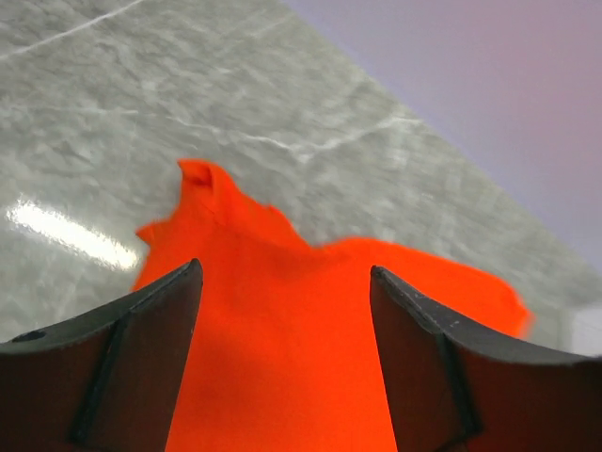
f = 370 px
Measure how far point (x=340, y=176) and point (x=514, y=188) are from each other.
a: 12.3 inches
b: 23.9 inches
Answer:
a
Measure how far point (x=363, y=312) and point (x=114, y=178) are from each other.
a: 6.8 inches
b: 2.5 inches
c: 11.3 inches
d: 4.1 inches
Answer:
c
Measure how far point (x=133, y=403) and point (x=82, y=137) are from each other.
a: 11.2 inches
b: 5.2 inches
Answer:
a
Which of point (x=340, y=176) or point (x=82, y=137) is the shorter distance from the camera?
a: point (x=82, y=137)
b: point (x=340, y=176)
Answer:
a
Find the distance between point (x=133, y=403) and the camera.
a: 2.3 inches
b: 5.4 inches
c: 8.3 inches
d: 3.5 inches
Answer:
d
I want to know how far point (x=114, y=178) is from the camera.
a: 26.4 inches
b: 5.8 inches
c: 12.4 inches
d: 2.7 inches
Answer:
c
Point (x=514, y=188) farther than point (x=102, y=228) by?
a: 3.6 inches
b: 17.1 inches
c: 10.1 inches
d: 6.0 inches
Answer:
c
